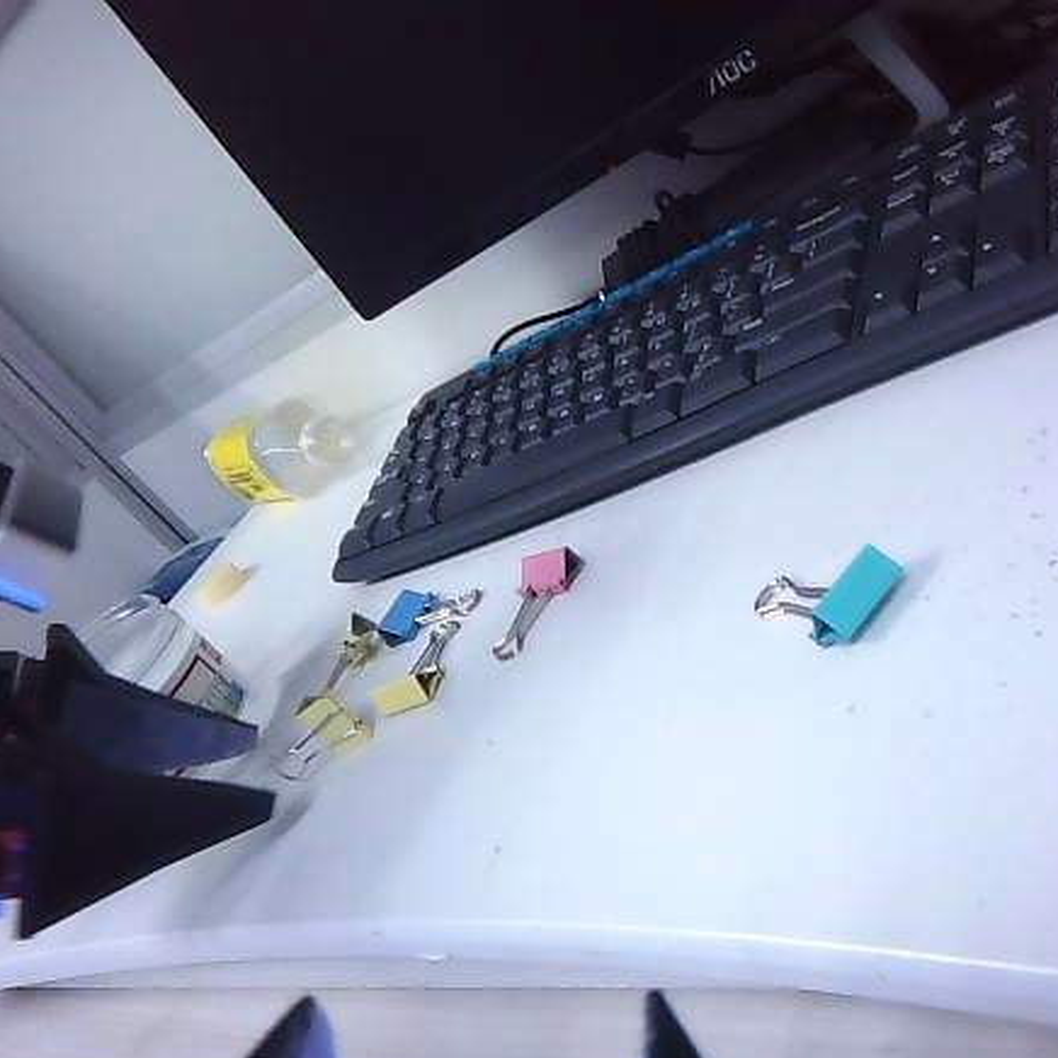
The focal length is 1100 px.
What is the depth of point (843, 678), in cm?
28.0
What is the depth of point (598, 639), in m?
0.37
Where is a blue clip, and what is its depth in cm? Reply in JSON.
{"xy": [840, 612], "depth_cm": 28.3}
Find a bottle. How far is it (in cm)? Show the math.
Pixel: (275, 454)
Endpoints: (246, 417), (318, 489)
Span in the image = sqrt((318 - 246)**2 + (489 - 417)**2) = 102 px
Real span ~ 6.7 cm
Depth = focal length * real span / span in the image = 1100 * 6.7 / 102 = 72.3 cm
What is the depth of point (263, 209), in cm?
75.8
